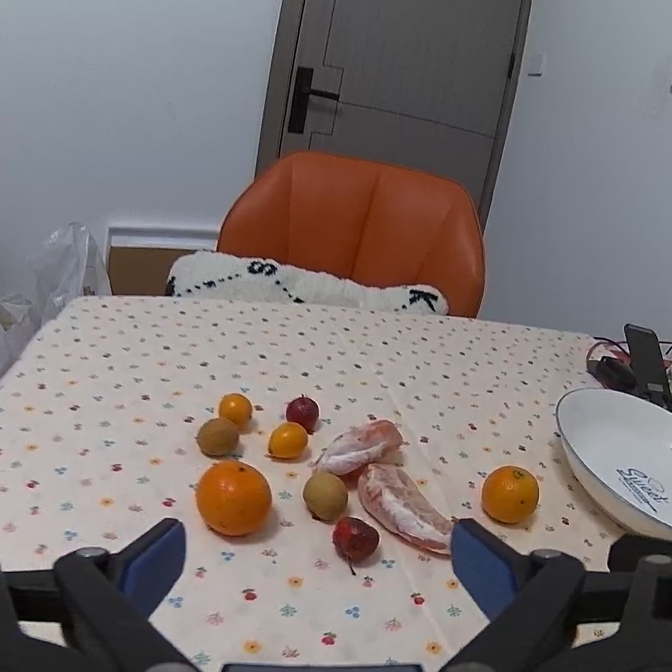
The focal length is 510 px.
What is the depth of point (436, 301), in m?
0.82
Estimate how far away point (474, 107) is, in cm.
158.2
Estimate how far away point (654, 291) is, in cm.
105.7
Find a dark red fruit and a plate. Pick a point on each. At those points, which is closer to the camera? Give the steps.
Dark red fruit: at (354, 540), depth ≈ 26.8 cm
Plate: at (653, 471), depth ≈ 39.3 cm
Compare the depths: 26.8 < 39.3
Answer: dark red fruit
